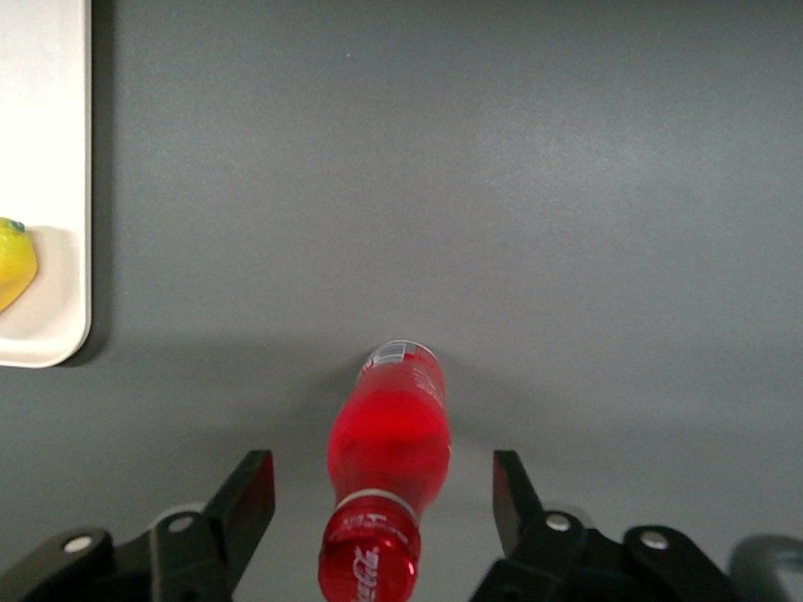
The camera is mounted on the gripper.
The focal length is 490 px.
**Question:** Gripper-to-bottle at (383,482) alignment offset, please.
**Answer:** 0.2 centimetres to the right; 0.3 centimetres down

